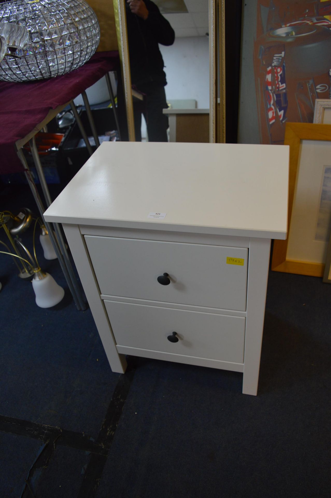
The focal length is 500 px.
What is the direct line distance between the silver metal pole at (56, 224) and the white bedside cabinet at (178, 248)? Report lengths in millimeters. Roughly 647 mm.
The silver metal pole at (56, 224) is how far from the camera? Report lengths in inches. Roughly 69.9 in.
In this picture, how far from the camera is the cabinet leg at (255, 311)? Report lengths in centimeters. Roughly 135.6 cm.
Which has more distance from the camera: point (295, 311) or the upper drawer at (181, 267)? Point (295, 311).
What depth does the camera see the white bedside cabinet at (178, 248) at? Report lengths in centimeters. Roughly 129.4 cm.
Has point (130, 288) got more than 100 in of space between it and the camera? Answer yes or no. No.
